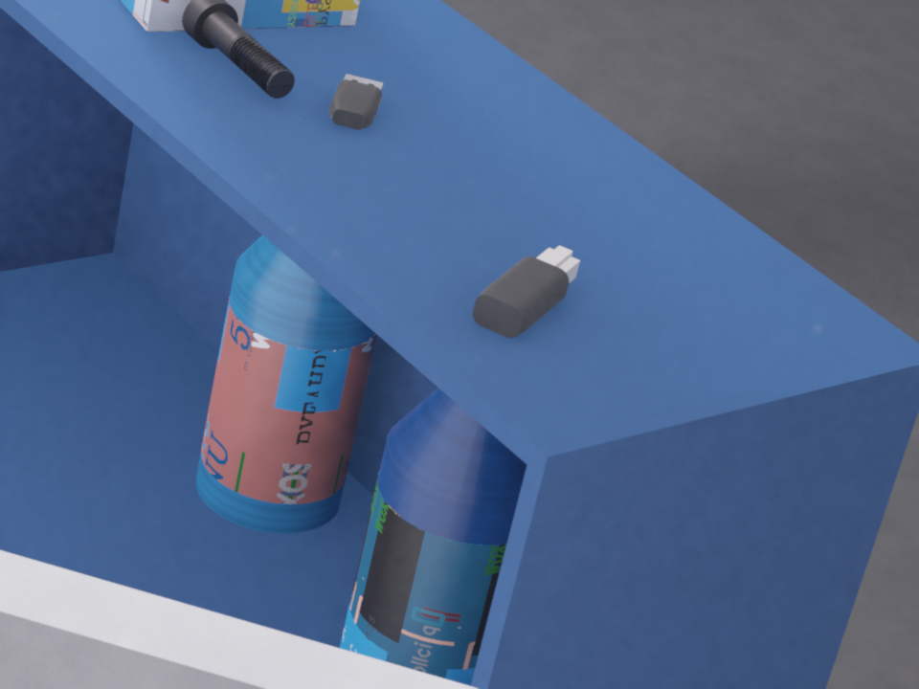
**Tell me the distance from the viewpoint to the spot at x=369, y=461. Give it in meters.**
Roughly 1.193 m from the viewpoint.

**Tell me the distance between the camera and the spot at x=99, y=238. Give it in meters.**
1.322 m or so.

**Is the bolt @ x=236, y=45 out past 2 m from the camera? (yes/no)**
No

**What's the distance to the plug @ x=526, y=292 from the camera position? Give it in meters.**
It's 0.884 m away.

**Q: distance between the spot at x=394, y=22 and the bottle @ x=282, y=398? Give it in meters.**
Close to 0.161 m.

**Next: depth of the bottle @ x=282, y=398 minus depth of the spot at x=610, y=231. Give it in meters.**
My estimate is 0.161 m.

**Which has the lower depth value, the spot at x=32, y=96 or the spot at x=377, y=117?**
Closer: the spot at x=377, y=117

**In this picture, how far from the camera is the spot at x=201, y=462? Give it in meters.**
The camera is 1.166 m from the spot at x=201, y=462.

